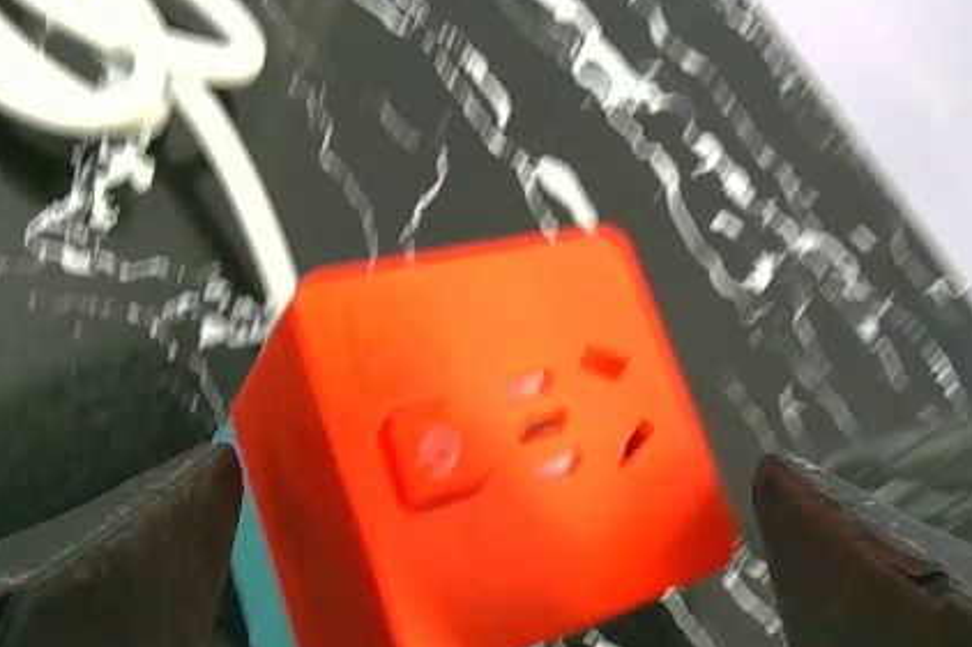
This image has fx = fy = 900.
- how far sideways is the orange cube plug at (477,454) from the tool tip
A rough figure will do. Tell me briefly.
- Best guess: 3mm to the left.
